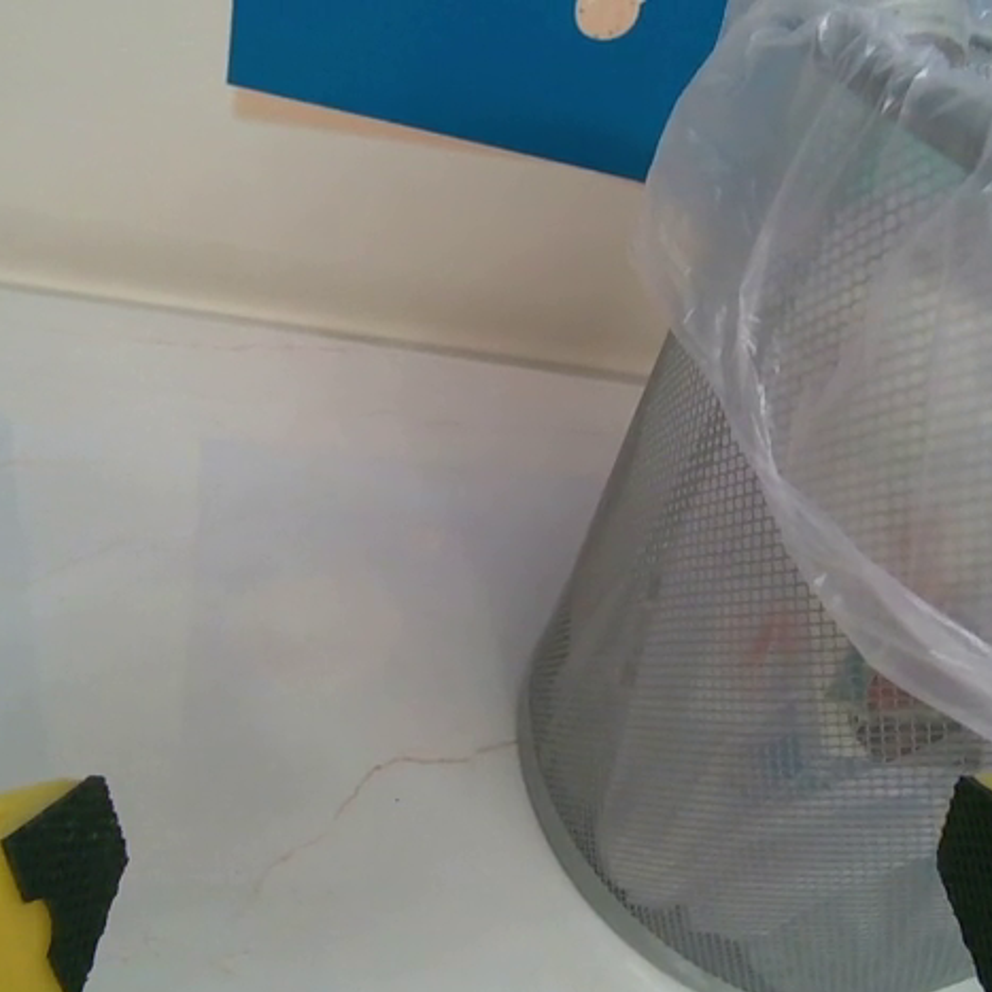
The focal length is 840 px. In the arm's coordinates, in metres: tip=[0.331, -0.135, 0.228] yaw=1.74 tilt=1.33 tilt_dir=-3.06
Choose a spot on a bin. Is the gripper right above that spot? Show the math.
Bin: pixel (723, 617)
Where the gripper would land: below the picture
Offset right in the picture ≈ 0.079 m
Offset up in the picture ≈ 0.107 m
Picture right, in the arm's axes = (cos(yaw), sin(yaw)) = (cos(1.74), sin(1.74)) = (-0.168, 0.986)
Picture up, in the arm's axes = (-sin(yaw), cos(yaw)) = (-0.986, -0.168)
Move = offset right · picture right + offset up · picture up = 0.079 · (-0.168, 0.986) + 0.107 · (-0.986, -0.168) = (-0.119, 0.060) m
Target = tip + move = (0.331, -0.135) + (-0.119, 0.060) = (0.212, -0.075) m
Distance to move = √((-0.119)² + 0.060²) = 0.133 m
Lined up (within 0.02 m)? 0.133 ≥ 0.02, so no
